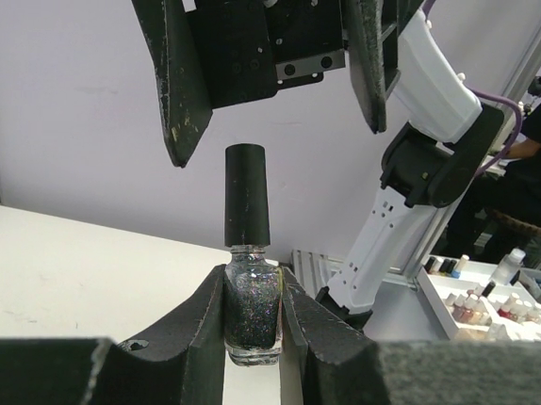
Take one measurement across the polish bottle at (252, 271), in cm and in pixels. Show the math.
True size ≈ 7.8 cm
Endpoints: (252, 144), (252, 364)
Size in the image = 364 - 144 = 220 px
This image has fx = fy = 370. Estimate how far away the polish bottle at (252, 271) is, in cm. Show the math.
Depth = focal length · true size / size in the image = 370 · 7.8 / 220 = 13.1 cm
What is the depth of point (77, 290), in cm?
67.2
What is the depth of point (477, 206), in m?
2.003
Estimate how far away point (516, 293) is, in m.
0.877
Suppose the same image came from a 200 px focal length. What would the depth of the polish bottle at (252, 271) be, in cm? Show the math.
Depth = focal length · true size / size in the image = 200 · 7.8 / 220 = 7.1 cm
